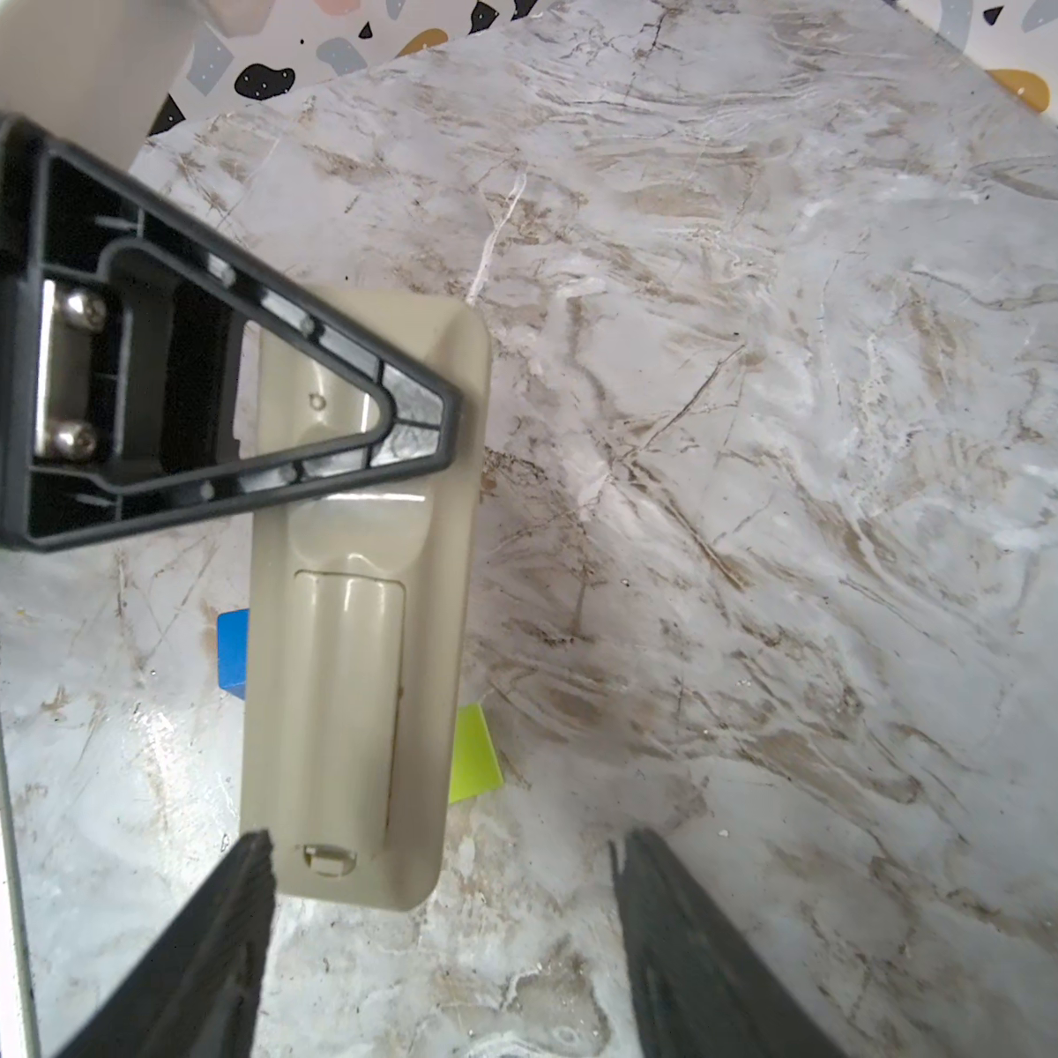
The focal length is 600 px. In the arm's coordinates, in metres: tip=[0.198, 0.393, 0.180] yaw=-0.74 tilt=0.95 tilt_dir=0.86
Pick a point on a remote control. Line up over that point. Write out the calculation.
Remote control: pixel (361, 596)
Going straight down, the gripper lands at: (448, 859)
Gap right in the image ≈ -0.018 m
Gap up in the image ≈ 0.046 m
Image right, in the arm's axes = (cos(yaw), sin(yaw)) = (cos(-0.74), sin(-0.74)) = (0.738, -0.674)
Image up, in the arm's axes = (-sin(yaw), cos(yaw)) = (0.674, 0.738)
Move = gap right * image right + gap up * image up = -0.018 * (0.738, -0.674) + 0.046 * (0.674, 0.738) = (0.018, 0.046) m
Goal = tip + move = (0.198, 0.393) + (0.018, 0.046) = (0.216, 0.439) m
Length of the move = sqrt(0.018^2 + 0.046^2) = 0.049 m
Lined up before the move (within 0.02 m)? 0.049 >= 0.02, so no
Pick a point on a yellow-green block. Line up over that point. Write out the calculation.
Yellow-green block: pixel (475, 750)
Going straight down, the gripper lands at: (448, 859)
Gap right in the image ≈ 0.008 m
Gap up in the image ≈ 0.033 m
Image right, in the arm's axes = (cos(yaw), sin(yaw)) = (cos(-0.74), sin(-0.74)) = (0.738, -0.674)
Image up, in the arm's axes = (-sin(yaw), cos(yaw)) = (0.674, 0.738)
Move = gap right * image right + gap up * image up = 0.008 * (0.738, -0.674) + 0.033 * (0.674, 0.738) = (0.028, 0.019) m
Goal = tip + move = (0.198, 0.393) + (0.028, 0.019) = (0.226, 0.412) m
Length of the move = sqrt(0.028^2 + 0.019^2) = 0.034 m
Lined up before the move (within 0.02 m)? 0.034 >= 0.02, so no
